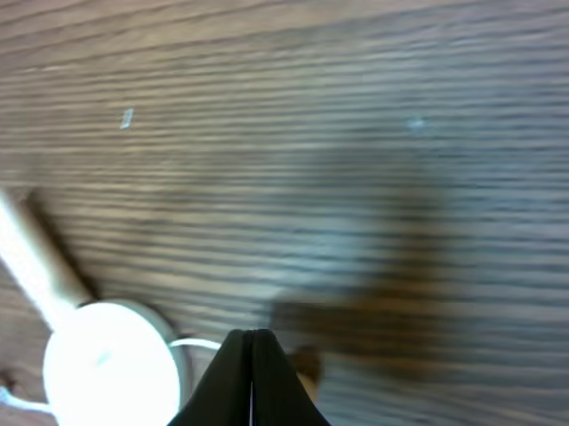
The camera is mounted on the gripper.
Query: Taking 18 centimetres as the threshold, is the spot at pixel (314, 243) beyond it from the camera? Return a boolean.
Result: false
Query: What is the depth value of the spot at pixel (512, 299)?
Result: ~10.2 centimetres
Query: Which has the lower depth value, the spot at pixel (178, 60) or the spot at pixel (522, 168)?
Result: the spot at pixel (522, 168)
Query: Find the distance between the spot at pixel (248, 288) and the camera.
Result: ~11.9 centimetres
Query: Determine whether the spot at pixel (358, 52) is located at a distance greater than 6.2 centimetres from the camera. Return a boolean.
Result: true
Query: Camera distance of the spot at pixel (371, 379)?
Result: ~10.9 centimetres
Query: distance from the spot at pixel (314, 243) to the spot at pixel (178, 60)?
Result: ~7.7 centimetres
